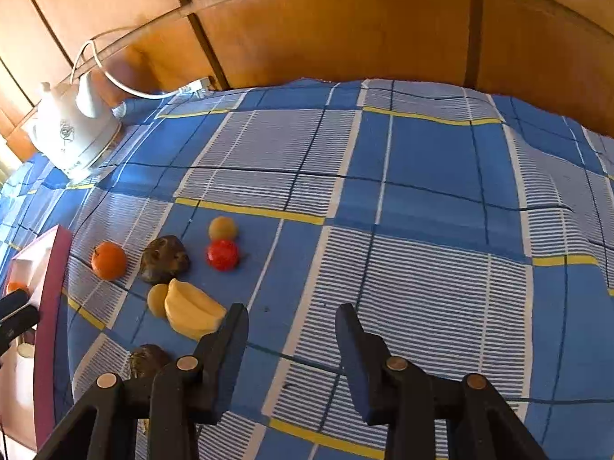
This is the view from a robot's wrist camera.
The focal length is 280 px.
Q1. Is the red tomato at 223,256 narrow enough for a parallel gripper with a 4.8 cm stroke?
A1. Yes.

Q2. Left or right: which way does the red tomato at 223,256 travel to reach the white teapot-style kettle at 73,125 in this shot?
A2. Left.

Q3. Is the red tomato at 223,256 a place that the white teapot-style kettle at 73,125 reaches by moving closer to the camera or farther from the camera?
A3. Closer.

Q4. To get to the red tomato at 223,256, what vertical direction in the photo does the white teapot-style kettle at 73,125 need to move in?
A4. Down.

